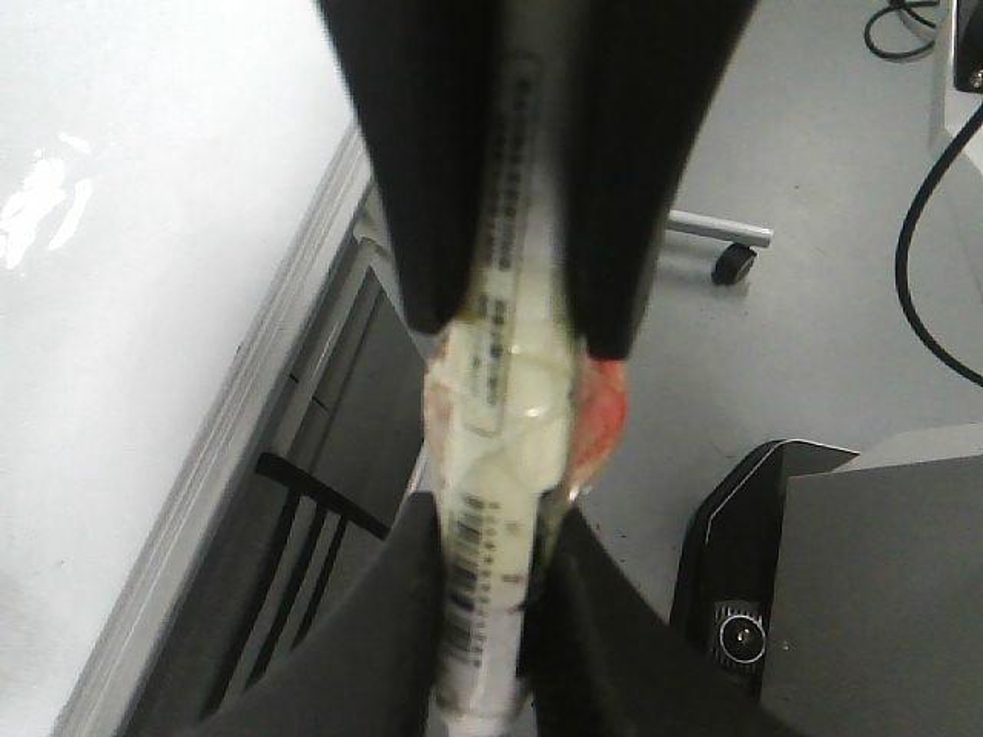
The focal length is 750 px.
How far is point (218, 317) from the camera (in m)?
0.283
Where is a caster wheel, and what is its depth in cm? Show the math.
Location: (734, 261)
Endpoints: (722, 285), (743, 246)
Size in the image = √((743 − 722)² + (285 − 246)²) = 44 px
Physical size ≈ 6.7 cm
Depth = focal length × physical size / size in the image = 750 × 6.7 / 44 = 114.2 cm
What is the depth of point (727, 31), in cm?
6.1
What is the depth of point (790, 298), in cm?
116.2
